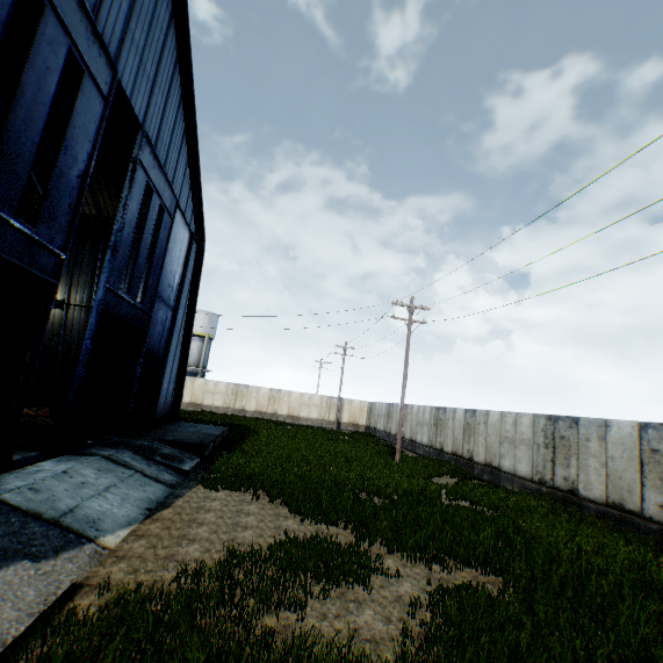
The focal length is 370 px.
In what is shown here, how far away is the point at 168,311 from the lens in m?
18.9

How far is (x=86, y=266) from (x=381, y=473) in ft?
66.8

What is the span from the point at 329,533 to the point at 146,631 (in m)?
5.24

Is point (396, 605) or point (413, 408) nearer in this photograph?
point (396, 605)

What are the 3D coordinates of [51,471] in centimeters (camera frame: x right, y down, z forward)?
(-650, 326, 866)

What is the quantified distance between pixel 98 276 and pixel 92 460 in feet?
51.0

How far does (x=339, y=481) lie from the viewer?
13.4m

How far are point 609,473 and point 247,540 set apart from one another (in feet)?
40.2

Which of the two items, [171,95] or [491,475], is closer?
[171,95]

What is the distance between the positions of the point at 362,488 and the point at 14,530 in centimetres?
1014

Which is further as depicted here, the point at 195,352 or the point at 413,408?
the point at 195,352

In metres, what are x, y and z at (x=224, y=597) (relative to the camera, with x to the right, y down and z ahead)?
(-1.55, 3.86, 5.41)

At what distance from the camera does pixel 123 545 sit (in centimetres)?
697

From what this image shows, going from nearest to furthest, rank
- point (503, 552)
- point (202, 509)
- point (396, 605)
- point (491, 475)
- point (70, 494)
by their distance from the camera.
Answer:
point (396, 605)
point (70, 494)
point (503, 552)
point (202, 509)
point (491, 475)

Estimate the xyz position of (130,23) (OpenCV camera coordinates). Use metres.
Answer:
(-5.89, -9.02, 10.90)

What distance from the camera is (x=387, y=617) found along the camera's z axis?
5.72 metres

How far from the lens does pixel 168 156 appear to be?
15.6 metres

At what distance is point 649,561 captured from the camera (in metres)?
8.75

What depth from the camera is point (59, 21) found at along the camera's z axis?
7.83m

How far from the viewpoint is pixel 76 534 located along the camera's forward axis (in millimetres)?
6667

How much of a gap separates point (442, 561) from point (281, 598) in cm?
387

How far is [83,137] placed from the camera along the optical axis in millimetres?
9263

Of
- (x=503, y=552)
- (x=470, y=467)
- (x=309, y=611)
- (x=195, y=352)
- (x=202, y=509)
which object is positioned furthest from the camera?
(x=195, y=352)
